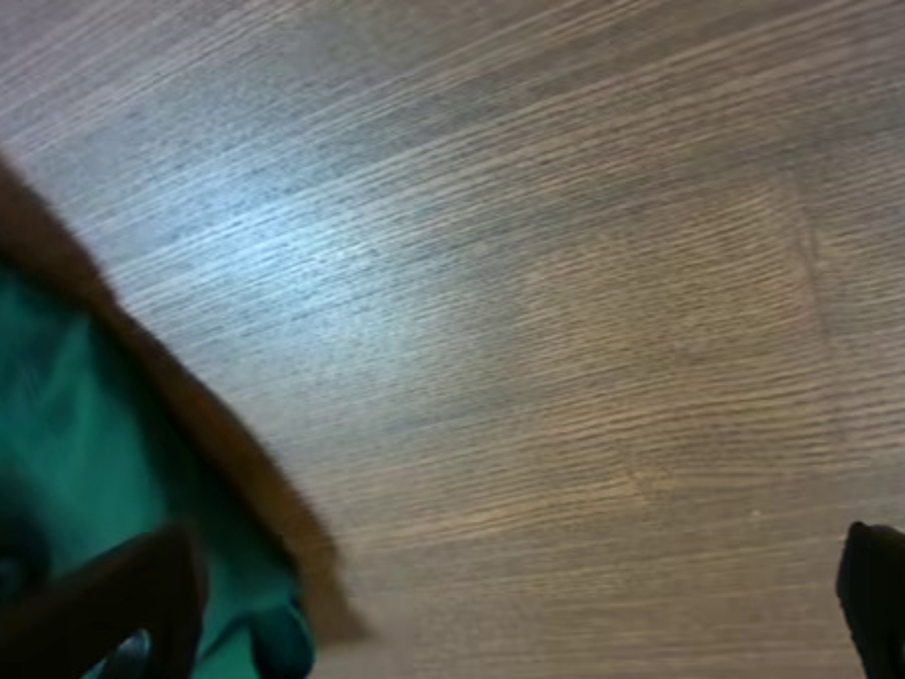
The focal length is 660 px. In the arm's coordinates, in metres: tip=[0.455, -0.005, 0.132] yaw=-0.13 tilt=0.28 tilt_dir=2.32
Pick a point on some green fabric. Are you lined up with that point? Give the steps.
Green fabric: pixel (47, 465)
Spot straight below the gripper: (627, 311)
Error right in the image ~ -0.258 m
Error up in the image ~ -0.085 m
Image right, in the arm's axes = (cos(yaw), sin(yaw)) = (cos(-0.13), sin(-0.13)) = (0.992, -0.130)
Image up, in the arm's axes = (-sin(yaw), cos(yaw)) = (0.130, 0.992)
Move = error right * image right + error up * image up = -0.258 * (0.992, -0.130) + (-0.085) * (0.130, 0.992) = (-0.267, -0.051) m
Goal = tip + move = (0.455, -0.005) + (-0.267, -0.051) = (0.188, -0.056) m
Length of the move = sqrt((-0.267)**2 + (-0.051)**2) = 0.272 m
Lined up (within 0.02 m)? 0.272 >= 0.02, so no
